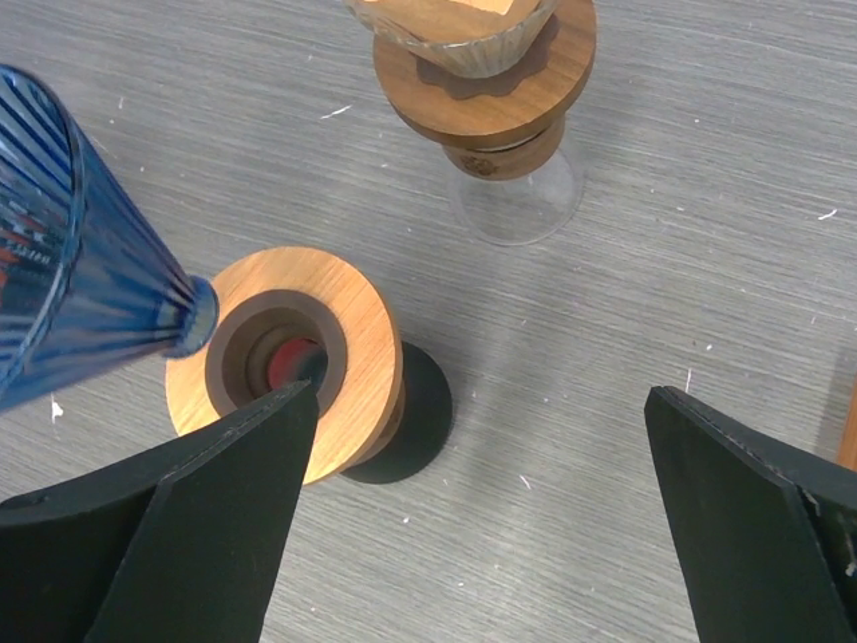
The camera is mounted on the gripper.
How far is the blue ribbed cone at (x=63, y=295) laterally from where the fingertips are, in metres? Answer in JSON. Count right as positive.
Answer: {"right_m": -0.086}
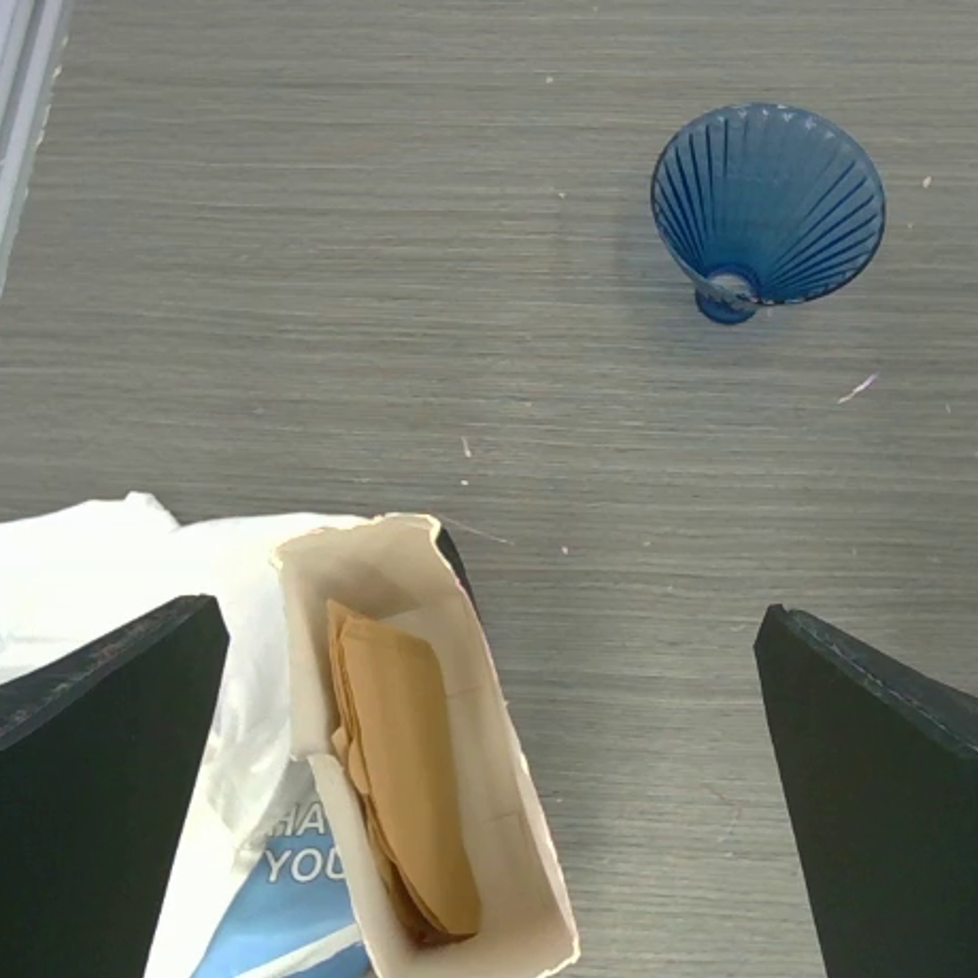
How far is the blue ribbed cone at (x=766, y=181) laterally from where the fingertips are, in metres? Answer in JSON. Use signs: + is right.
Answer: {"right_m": 0.118}
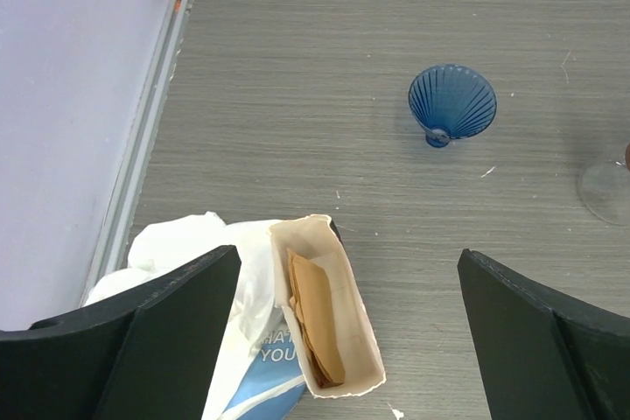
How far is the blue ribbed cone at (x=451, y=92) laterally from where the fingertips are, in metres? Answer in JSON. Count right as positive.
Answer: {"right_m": 0.118}
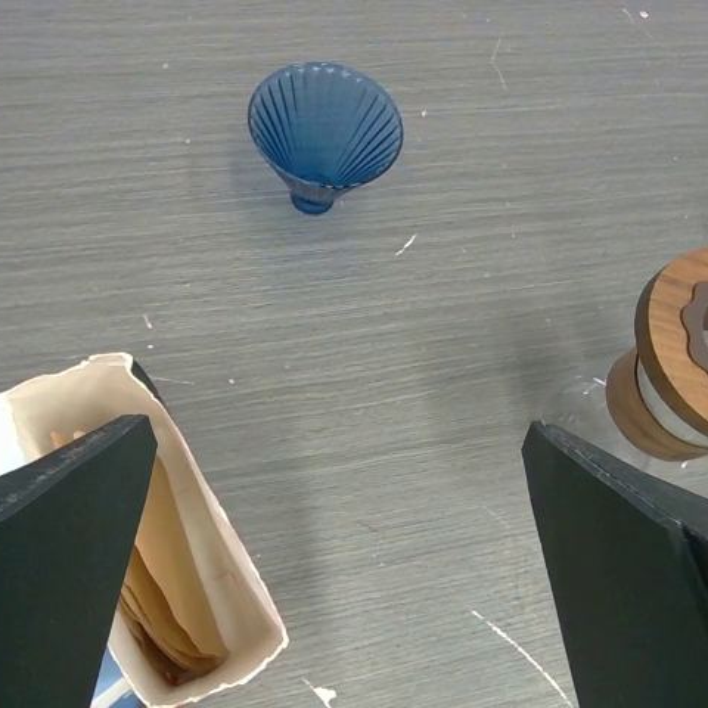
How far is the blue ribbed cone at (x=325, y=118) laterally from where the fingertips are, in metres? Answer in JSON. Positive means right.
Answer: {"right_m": -0.010}
